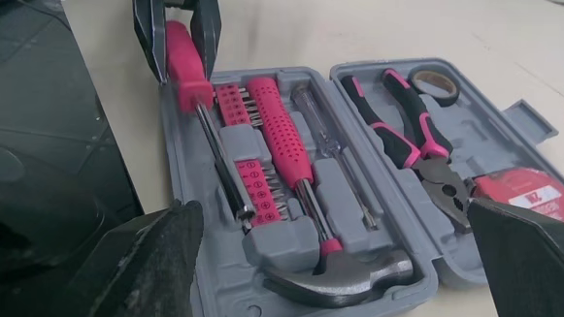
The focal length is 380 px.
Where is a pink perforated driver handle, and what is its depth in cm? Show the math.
Position in the image: (186, 73)
Endpoints: (168, 72), (200, 61)
Size in the image = √((200 − 168)² + (72 − 61)²) = 34 px
Physical size ≈ 2.0 cm
Distance = focal length × physical size / size in the image = 380 × 2.0 / 34 = 22.4 cm
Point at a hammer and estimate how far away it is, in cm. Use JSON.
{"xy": [344, 281], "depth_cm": 18.3}
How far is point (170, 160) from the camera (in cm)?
22.7
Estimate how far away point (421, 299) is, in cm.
18.2
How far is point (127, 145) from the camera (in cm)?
24.5
